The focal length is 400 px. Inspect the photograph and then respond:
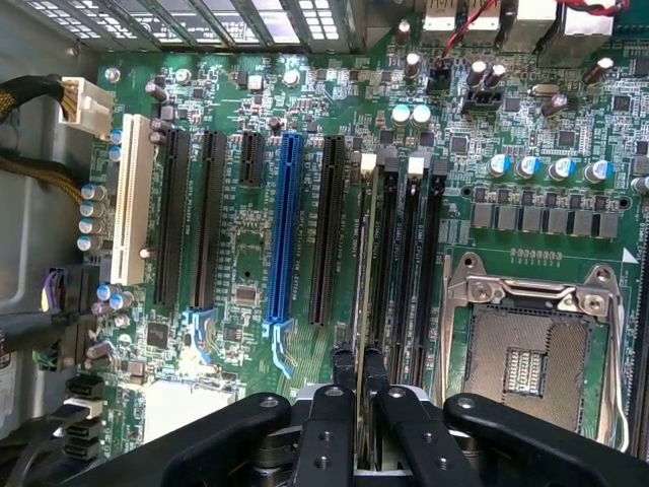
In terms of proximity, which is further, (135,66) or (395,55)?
(135,66)

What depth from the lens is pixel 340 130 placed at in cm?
19.3

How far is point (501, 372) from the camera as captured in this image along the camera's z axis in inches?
7.05

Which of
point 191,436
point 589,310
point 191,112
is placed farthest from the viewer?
point 191,112

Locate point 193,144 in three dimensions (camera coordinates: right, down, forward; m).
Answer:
(-0.068, -0.054, 0.206)

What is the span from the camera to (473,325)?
0.594 feet

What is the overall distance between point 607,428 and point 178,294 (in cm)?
21.0

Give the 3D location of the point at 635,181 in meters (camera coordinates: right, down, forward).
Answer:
(0.135, -0.029, 0.170)

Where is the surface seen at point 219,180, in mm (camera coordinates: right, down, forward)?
(-53, -34, 202)

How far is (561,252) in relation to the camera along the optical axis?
0.176 meters

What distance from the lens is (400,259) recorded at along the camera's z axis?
7.32 inches

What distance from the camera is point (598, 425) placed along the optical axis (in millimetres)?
173

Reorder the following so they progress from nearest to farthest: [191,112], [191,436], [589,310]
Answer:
1. [191,436]
2. [589,310]
3. [191,112]

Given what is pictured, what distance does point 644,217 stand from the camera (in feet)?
0.559

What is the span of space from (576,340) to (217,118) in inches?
7.86

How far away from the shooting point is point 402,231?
0.186 metres

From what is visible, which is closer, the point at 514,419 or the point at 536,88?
the point at 514,419

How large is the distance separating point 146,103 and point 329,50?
10.0cm

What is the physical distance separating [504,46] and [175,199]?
17.0 cm

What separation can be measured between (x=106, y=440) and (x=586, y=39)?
0.295 m

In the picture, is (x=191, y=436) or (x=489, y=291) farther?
(x=489, y=291)

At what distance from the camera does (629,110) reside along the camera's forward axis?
0.172m

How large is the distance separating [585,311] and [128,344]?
22.4 cm
